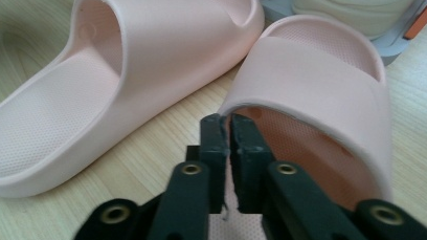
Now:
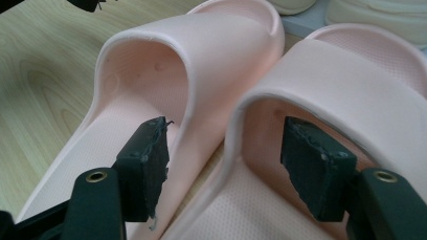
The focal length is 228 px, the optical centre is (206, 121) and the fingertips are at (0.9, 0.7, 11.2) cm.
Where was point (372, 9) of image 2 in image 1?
out of view
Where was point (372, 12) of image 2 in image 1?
[325, 1]
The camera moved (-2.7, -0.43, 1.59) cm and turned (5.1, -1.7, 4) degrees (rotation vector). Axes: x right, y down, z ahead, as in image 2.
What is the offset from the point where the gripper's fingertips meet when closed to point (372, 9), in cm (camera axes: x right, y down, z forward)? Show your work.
In image 1: out of view, so can't triangulate
Estimated depth ≈ 15.5 cm
Right of the camera = (x - centre x) * depth / focal length = (372 - 206) * 15.5 / 228 = 11.3 cm
Down from the camera = (y - centre y) * depth / focal length = (9 - 121) * 15.5 / 228 = -7.6 cm
Offset = (right, down, depth) - fingertips = (11.3, -7.6, 15.5) - (0.9, 0.7, 11.2) = (10.4, -8.3, 4.3) cm
Between the fingers? no
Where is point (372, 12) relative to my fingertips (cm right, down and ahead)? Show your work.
In image 1: (325, 1)
Lens distortion: small
Corrected for the turn = (325, 1) rotated by (-5.1, 1.7, -4) degrees = (321, 16)
Parallax in x = 321 - 372 = -51 px
Pixels from centre = 321 - 206 = 115 px
Depth = (focal length * move right - pixels from centre * move ahead) / parallax = (228 * (-2.7) - 115 * 1.59) / (-51) = (-615.6 - 182.85) / (-51) = -798.45 / (-51) = 15.7 cm
Right of the camera = (x - centre x) * depth / focal length = (372 - 206) * 15.7 / 228 = 11.4 cm
Down from the camera = (y - centre y) * depth / focal length = (12 - 121) * 15.7 / 228 = -7.5 cm
Offset = (right, down, depth) - fingertips = (11.4, -7.5, 15.7) - (0.9, 0.7, 11.2) = (10.5, -8.2, 4.5) cm
Between the fingers? no
